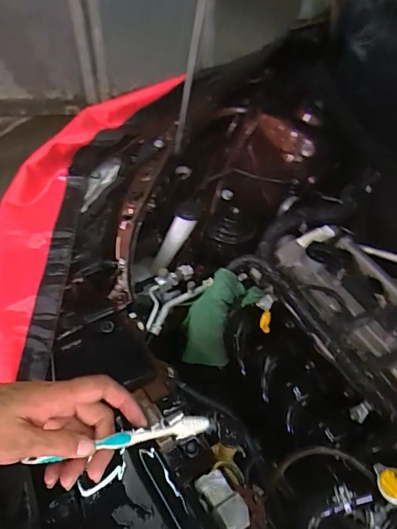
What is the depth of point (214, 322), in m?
0.796
